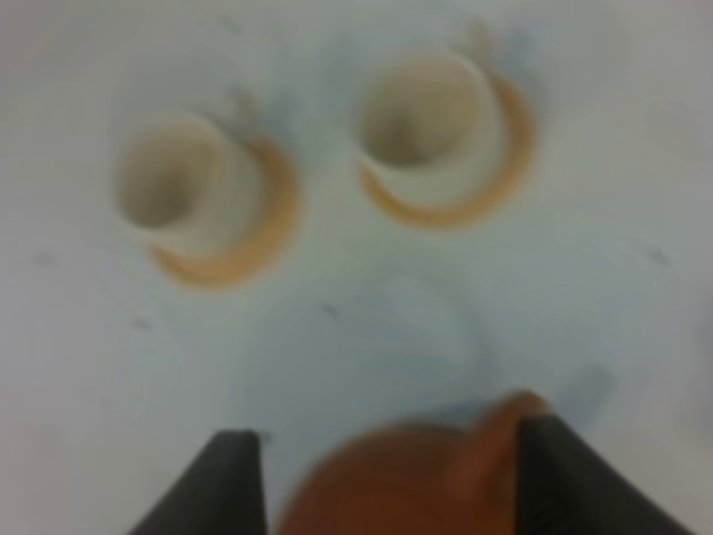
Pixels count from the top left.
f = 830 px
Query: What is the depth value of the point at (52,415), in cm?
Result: 39.3
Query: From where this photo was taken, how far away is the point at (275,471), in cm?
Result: 34.2
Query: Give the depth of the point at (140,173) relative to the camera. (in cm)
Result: 36.6
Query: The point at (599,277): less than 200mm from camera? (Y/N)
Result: N.
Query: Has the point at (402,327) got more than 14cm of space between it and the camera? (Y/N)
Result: Y.
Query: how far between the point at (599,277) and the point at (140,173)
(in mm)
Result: 199
